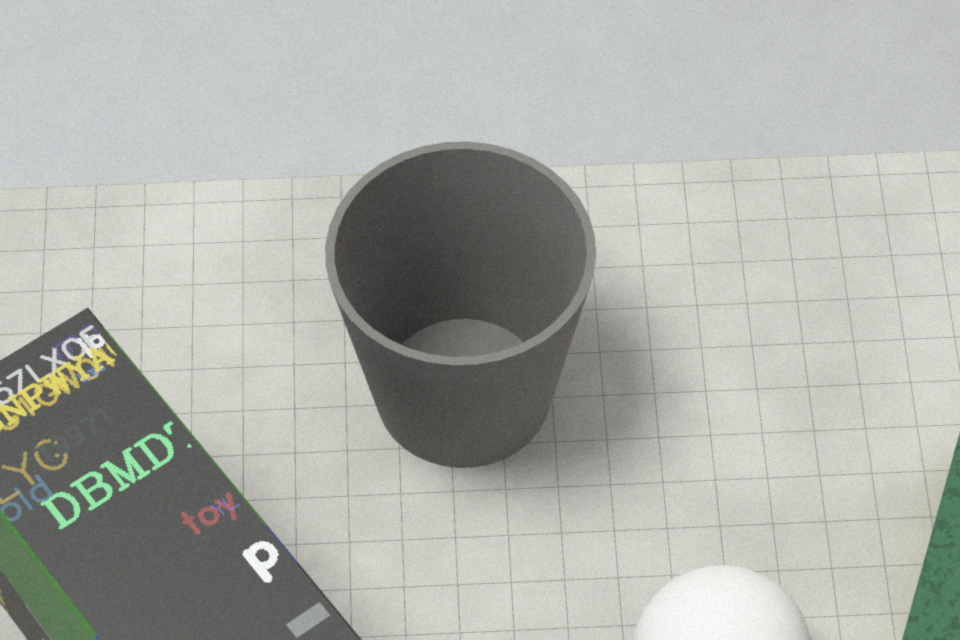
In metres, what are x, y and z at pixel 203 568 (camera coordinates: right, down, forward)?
(-0.081, 0.072, 0.827)

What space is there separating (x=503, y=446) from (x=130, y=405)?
14.9 cm

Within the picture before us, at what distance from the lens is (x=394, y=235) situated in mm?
947

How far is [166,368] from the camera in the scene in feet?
3.229

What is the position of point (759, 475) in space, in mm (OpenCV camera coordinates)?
(95, 53, 959)

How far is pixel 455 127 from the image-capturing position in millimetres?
2061

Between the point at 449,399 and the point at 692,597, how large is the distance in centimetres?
10.2

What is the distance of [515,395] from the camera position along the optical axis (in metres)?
0.915

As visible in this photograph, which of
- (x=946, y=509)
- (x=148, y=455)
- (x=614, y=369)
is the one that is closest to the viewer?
(x=148, y=455)

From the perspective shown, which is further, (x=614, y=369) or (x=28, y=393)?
(x=614, y=369)

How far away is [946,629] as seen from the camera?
0.899m

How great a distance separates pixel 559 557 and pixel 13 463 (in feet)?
0.639

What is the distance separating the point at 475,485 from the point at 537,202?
10.0cm

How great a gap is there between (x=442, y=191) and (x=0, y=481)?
0.613ft

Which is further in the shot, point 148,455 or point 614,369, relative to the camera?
point 614,369

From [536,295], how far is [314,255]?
9.2 cm

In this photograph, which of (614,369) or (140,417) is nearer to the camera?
(140,417)

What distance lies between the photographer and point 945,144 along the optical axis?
2.049m

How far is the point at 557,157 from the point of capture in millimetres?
2045

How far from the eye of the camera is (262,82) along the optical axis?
6.838 feet

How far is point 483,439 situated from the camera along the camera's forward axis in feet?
3.085

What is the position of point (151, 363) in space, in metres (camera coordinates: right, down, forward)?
(-0.114, 0.015, 0.985)

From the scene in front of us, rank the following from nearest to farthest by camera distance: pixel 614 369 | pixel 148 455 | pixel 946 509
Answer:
pixel 148 455 < pixel 946 509 < pixel 614 369
